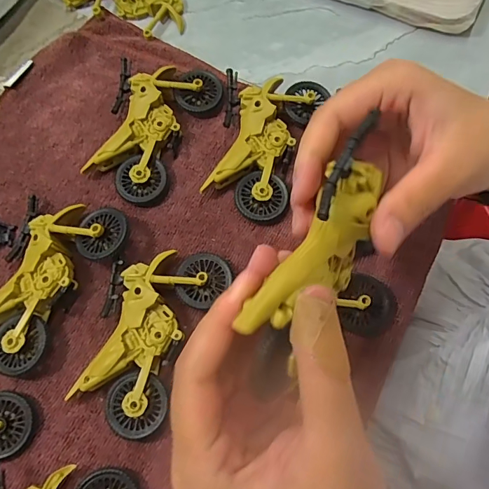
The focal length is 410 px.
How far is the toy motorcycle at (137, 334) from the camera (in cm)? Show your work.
Edge pixels: (205, 252), (116, 433)
Real span ≈ 12.7 cm
Apparent span = √((205 − 116)² + (433 − 252)²) = 202 px
Distance from the camera = focal length × real span ÷ apparent span = 410 × 12.7 ÷ 202 = 25.8 cm
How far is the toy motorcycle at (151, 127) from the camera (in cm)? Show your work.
Edge pixels: (205, 70), (125, 200)
Real span ≈ 11.3 cm
Apparent span = √((205 − 125)² + (200 − 70)²) = 153 px
Distance from the camera = focal length × real span ÷ apparent span = 410 × 11.3 ÷ 153 = 30.3 cm
